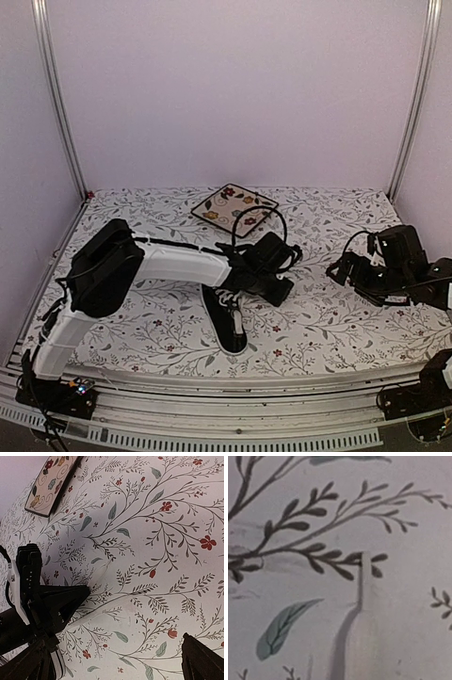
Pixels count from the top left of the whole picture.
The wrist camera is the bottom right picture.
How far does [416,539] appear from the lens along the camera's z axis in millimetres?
116

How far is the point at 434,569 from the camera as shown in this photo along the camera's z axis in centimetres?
11.3

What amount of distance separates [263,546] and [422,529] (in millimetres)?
51

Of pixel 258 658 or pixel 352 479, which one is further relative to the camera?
pixel 352 479

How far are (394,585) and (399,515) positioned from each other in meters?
0.024

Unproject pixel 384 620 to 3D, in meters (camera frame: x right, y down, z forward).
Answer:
(0.013, 0.015, 0.108)

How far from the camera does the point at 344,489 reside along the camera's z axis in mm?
121

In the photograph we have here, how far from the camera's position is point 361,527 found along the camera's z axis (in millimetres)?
117

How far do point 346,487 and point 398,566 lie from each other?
3.2 cm

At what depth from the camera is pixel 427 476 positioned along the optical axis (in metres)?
0.125

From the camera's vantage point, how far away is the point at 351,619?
107mm

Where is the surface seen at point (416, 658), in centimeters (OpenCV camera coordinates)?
(2.3, 2.7, 10.4)

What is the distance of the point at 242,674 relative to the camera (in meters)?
0.101

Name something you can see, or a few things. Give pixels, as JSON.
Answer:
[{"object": "white lace", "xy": [358, 667]}]

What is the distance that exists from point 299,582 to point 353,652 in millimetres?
26

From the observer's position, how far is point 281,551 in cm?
11.3
